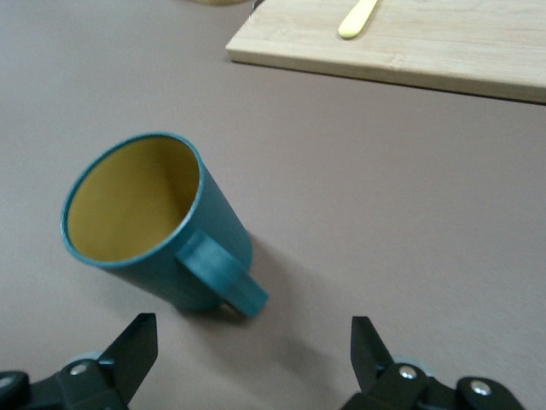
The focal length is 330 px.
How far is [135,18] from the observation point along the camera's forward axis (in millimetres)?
492

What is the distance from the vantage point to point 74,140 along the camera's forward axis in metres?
0.370

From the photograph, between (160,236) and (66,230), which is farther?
(160,236)

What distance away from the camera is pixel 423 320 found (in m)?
0.195

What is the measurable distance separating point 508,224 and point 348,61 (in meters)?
0.192

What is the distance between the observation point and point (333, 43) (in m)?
0.323

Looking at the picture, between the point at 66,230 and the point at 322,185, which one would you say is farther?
the point at 322,185

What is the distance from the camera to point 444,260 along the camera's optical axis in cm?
21.0

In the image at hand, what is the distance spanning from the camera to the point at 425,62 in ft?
0.924

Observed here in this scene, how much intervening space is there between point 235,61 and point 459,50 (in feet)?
0.734

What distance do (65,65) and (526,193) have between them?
0.564 meters

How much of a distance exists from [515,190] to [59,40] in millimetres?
632

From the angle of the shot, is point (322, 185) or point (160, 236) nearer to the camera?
point (160, 236)

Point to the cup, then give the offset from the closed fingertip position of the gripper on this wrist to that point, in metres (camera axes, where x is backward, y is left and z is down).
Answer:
(150, 222), offset (-0.064, 0.076, -0.053)

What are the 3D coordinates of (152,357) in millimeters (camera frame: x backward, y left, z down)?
(-147, 55, 66)

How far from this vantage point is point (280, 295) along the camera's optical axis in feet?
0.732

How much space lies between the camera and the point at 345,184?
0.256 metres

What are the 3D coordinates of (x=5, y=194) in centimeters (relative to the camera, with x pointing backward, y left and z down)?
(-34.9, 28.7, -1.5)
